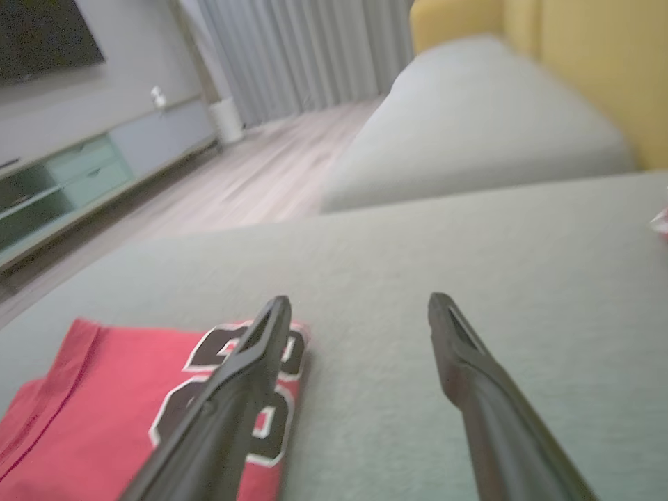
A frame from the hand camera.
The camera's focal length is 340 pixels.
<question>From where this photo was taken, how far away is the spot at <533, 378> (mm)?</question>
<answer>181 millimeters from the camera.</answer>
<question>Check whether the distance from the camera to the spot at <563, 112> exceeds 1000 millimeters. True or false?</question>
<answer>False.</answer>
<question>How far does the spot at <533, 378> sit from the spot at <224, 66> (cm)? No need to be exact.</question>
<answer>Just about 453 centimeters.</answer>
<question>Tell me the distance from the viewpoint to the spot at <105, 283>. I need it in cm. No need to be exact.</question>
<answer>The depth is 50 centimeters.</answer>
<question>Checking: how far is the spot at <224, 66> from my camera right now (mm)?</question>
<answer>Its depth is about 3978 millimeters.</answer>
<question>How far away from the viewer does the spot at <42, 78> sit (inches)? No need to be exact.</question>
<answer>I'd say 88 inches.</answer>
